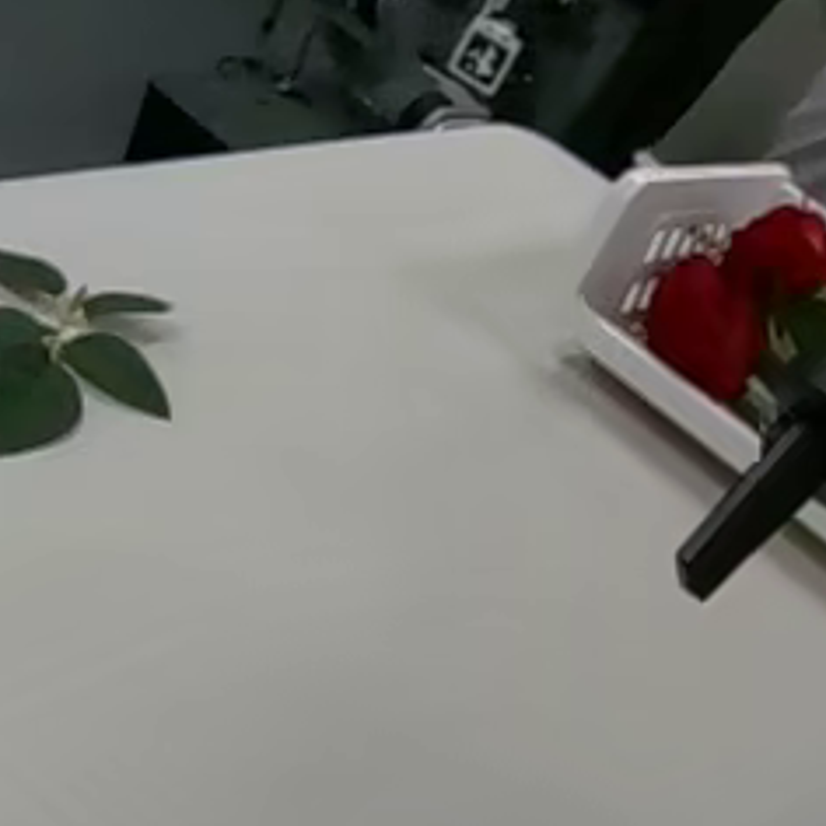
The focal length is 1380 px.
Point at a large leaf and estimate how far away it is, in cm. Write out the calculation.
Position in the image: (117, 365)
Endpoints: (75, 341), (165, 401)
Size in the image = √((165 − 75)² + (401 − 341)²) = 108 px
Physical size ≈ 4.9 cm
Depth = focal length × physical size ÷ size in the image = 1380 × 4.9 ÷ 108 = 62.6 cm
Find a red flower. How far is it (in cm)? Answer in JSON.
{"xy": [694, 320], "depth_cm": 85.6}
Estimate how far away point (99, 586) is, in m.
0.516
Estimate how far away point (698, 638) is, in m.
0.690
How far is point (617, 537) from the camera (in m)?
0.732
